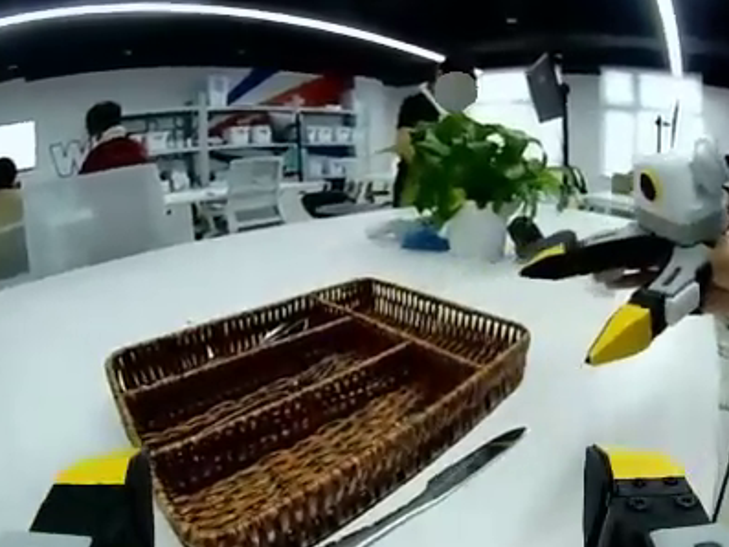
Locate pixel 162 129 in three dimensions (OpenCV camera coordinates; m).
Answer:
(-2.452, -1.797, 4.075)

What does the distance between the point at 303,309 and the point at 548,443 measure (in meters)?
0.312

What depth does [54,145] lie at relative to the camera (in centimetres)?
328.1

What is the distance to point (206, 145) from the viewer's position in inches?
170.15

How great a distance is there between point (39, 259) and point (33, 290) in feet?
0.542

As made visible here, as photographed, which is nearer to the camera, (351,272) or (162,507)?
(162,507)

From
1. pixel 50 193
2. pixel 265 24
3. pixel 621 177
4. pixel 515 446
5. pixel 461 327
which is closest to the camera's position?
pixel 515 446

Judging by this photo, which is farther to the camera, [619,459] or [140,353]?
[140,353]

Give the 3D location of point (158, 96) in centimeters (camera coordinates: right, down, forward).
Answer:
(-251.2, -222.5, 396.3)

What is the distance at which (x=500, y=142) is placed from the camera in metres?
0.704

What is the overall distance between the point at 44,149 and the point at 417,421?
503.6cm

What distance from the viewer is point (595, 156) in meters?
4.153

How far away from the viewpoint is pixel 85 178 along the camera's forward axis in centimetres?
87.1

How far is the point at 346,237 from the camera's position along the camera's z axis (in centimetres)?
105.1

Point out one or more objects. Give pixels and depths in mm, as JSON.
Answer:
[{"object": "wicker basket", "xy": [322, 413], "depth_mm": 294}]

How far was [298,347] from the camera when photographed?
1.220ft

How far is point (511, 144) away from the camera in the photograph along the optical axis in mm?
676

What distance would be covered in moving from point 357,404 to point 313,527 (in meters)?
0.136
